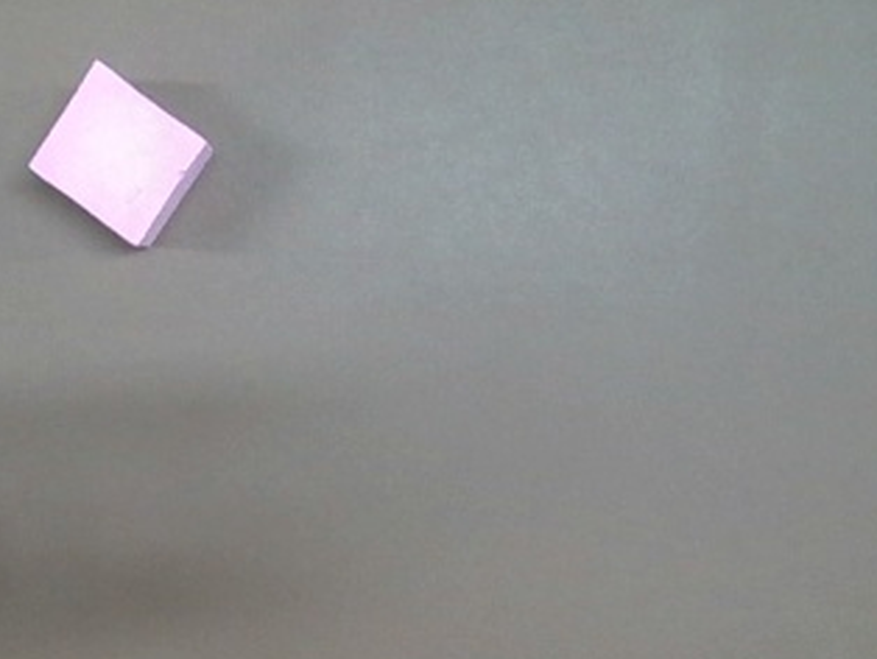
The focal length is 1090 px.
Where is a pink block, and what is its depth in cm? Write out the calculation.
Pixel: (118, 152)
Edge pixels: (62, 113), (179, 200)
Size in pixels = √((179 - 62)² + (200 - 113)²) = 146 px
Physical size ≈ 6.9 cm
Distance = focal length · physical size / size in pixels = 1090 · 6.9 / 146 = 51.5 cm
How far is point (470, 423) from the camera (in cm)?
58.9
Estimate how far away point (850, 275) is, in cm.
56.8
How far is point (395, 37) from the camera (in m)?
0.55
